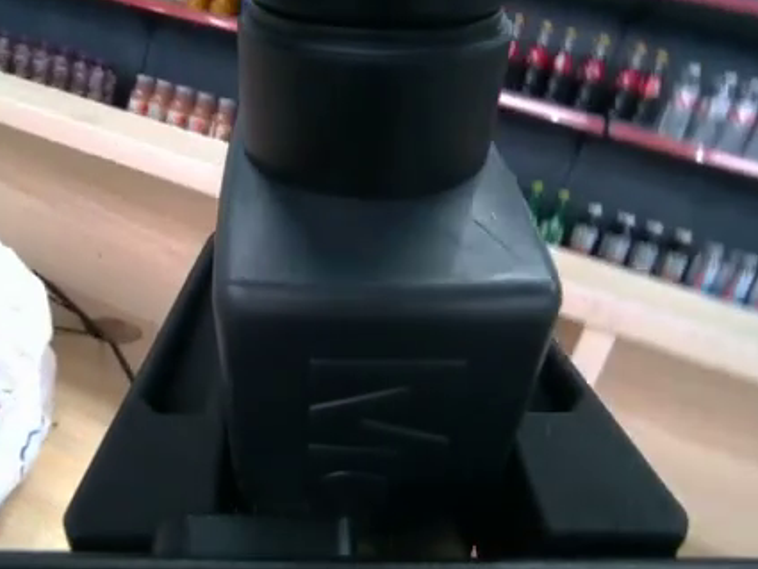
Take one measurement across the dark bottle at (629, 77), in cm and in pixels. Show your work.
Real span ≈ 20.9 cm
Endpoints: (623, 119), (634, 48)
Span in pixels = √((634 - 623)² + (119 - 48)²) = 72 px
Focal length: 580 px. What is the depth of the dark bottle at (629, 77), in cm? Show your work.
Depth = focal length × real span / span in pixels = 580 × 20.9 / 72 = 168.4 cm
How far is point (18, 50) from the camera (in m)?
1.79
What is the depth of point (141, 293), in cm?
52.7
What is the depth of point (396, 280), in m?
0.06
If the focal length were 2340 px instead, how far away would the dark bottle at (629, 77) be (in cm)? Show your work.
Depth = focal length × real span / span in pixels = 2340 × 20.9 / 72 = 679.2 cm
